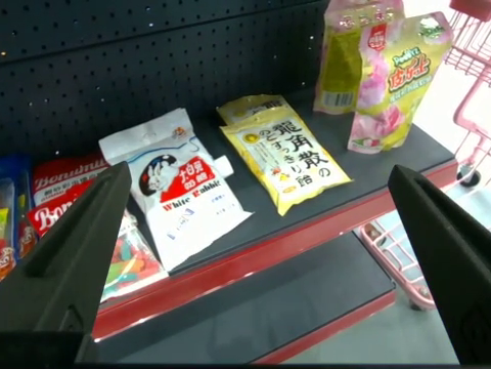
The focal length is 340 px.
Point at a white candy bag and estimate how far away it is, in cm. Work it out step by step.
Position in the image: (188, 203)
Opposite edges: (138, 203), (211, 157)
Size in pixels = sqrt((211 - 138)^2 + (203 - 157)^2) = 86 px
Real size ≈ 12.4 cm
Distance = focal length * real size / size in pixels = 340 * 12.4 / 86 = 49.0 cm
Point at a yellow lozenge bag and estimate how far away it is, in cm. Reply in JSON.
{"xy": [295, 168], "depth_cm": 50.7}
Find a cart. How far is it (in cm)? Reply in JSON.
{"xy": [484, 155], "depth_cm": 104.7}
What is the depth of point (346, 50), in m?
0.546
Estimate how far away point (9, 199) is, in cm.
45.7
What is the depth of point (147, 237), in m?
0.444
